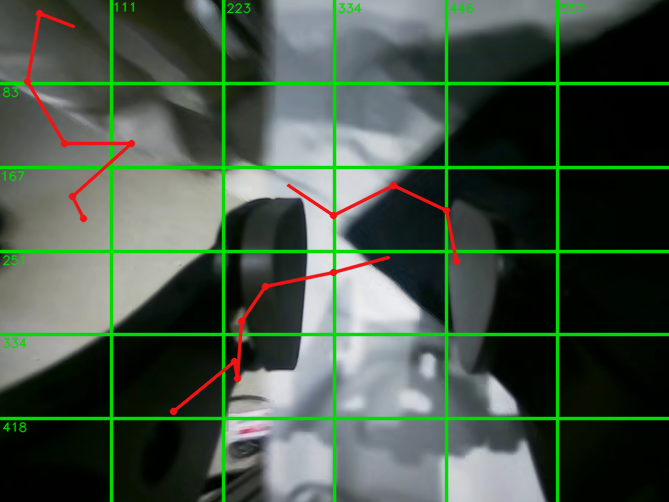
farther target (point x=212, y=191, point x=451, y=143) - point x=212, y=191
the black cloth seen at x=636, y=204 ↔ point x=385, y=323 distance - 18.2 cm
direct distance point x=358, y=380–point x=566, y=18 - 30.7 cm
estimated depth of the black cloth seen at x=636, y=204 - 24.7 cm
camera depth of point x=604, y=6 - 28.1 cm
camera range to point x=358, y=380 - 27.0 cm
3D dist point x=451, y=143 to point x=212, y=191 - 104.6 cm
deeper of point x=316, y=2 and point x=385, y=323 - point x=316, y=2
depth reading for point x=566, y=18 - 28.8 cm
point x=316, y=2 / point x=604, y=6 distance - 23.7 cm
